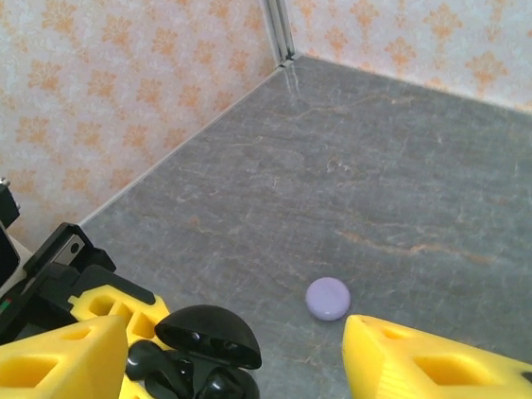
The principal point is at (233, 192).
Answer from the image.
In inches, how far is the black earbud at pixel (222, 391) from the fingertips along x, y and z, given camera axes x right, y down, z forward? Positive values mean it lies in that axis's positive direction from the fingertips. [-0.2, 1.7, 2.0]
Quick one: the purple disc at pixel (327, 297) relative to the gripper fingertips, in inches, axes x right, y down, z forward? [4.1, 3.2, 12.6]
